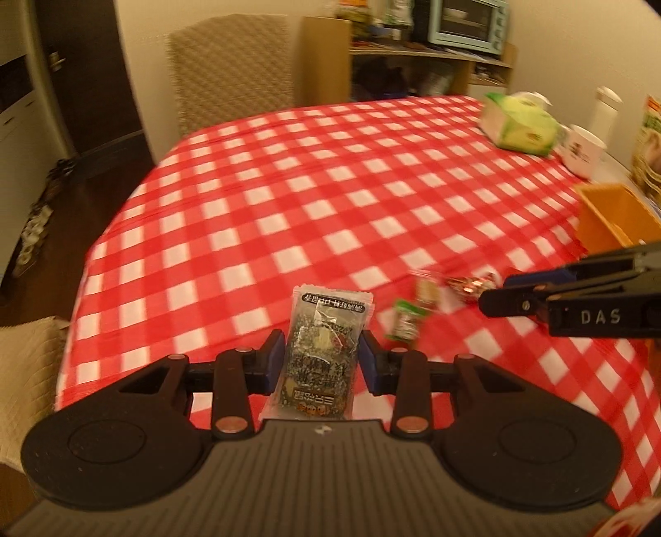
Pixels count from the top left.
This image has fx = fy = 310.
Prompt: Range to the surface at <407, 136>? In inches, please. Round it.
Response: 19

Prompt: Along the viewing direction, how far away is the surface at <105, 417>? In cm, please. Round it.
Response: 5

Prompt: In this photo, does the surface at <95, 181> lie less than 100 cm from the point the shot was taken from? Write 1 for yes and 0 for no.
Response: 0

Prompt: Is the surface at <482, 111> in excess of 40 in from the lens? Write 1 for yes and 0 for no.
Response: 0

